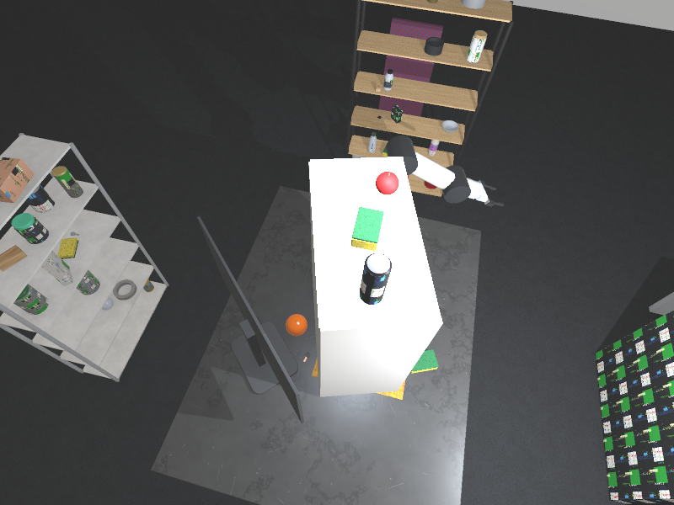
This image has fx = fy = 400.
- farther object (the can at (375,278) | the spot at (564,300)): The spot at (564,300).
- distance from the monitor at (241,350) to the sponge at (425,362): 64 cm.
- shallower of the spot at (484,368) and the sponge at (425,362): The sponge at (425,362).
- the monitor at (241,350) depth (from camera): 138 cm.
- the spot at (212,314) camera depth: 231 cm.
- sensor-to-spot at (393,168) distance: 108 cm.
